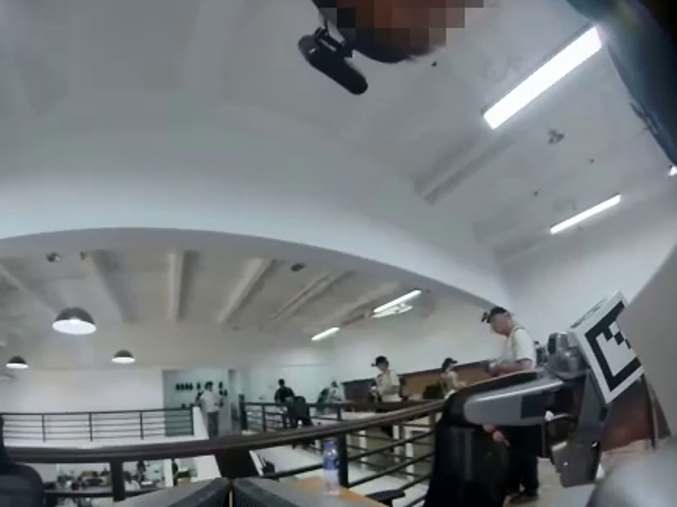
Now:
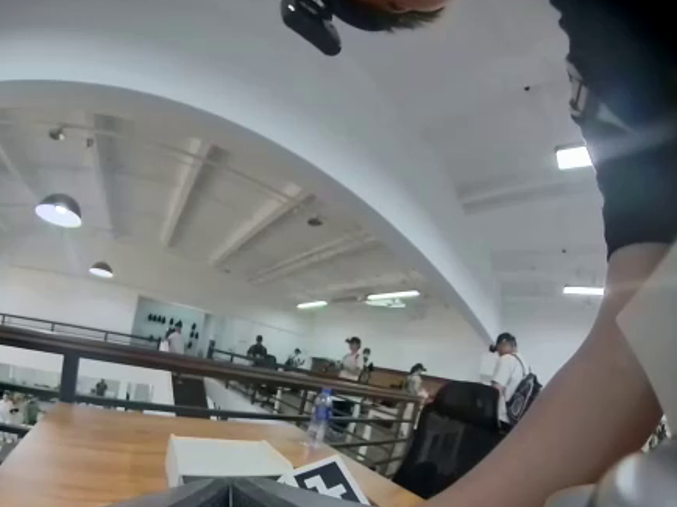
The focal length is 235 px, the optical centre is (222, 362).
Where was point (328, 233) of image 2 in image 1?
[314, 270]
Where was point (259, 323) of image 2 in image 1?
[281, 365]
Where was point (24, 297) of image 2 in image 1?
[59, 395]
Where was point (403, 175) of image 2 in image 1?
[357, 200]
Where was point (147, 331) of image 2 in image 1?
[178, 401]
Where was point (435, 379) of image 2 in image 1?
[471, 367]
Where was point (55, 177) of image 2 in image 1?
[60, 286]
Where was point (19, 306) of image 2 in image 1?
[56, 405]
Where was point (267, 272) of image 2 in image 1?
[273, 317]
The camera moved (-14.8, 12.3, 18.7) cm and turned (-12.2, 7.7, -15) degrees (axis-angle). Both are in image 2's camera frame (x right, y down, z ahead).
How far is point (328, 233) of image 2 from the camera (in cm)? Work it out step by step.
Match in image 1: (314, 270)
Lens distortion: too large to triangulate
Estimated depth: about 370.4 cm
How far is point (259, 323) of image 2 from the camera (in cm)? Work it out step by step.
Match in image 1: (281, 365)
Lens distortion: small
Corrected for the turn = (281, 365) rotated by (12.2, -7.7, 15) degrees = (253, 326)
Parallax in x = 253 - 259 = -6 px, too small to triangulate
Estimated depth: about 631.8 cm
